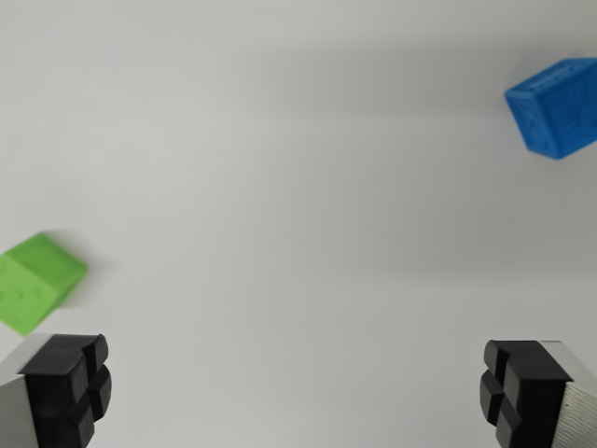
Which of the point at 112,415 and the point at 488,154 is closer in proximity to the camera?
the point at 488,154

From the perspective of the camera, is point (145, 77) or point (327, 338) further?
point (327, 338)

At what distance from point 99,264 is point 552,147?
1.279 feet

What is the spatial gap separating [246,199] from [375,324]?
6.62 inches

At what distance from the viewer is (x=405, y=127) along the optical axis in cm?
39.4

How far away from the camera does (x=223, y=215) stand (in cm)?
41.7

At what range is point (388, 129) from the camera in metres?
0.40

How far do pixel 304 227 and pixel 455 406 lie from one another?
0.24m

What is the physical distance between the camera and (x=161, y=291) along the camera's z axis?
438mm

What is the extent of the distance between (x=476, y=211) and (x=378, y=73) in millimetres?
146

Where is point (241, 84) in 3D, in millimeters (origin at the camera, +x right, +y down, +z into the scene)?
(-53, -115, 386)

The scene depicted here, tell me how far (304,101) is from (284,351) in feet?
0.77

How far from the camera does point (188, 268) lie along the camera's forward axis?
1.416 feet

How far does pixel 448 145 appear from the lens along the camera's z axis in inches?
15.66

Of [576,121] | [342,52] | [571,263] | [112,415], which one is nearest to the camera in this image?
[576,121]

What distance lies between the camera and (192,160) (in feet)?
1.33

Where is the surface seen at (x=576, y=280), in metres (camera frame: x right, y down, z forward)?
(0.244, 0.049, 0.429)

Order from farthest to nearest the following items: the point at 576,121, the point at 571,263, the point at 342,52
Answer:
the point at 571,263 > the point at 342,52 > the point at 576,121

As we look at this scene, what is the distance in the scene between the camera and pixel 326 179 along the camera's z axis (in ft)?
1.34

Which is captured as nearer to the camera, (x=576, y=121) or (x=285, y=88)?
(x=576, y=121)

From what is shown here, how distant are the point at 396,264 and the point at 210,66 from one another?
0.23 meters

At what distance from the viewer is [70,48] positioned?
380 millimetres

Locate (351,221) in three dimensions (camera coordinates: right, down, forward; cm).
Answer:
(4.0, -0.3, 41.8)
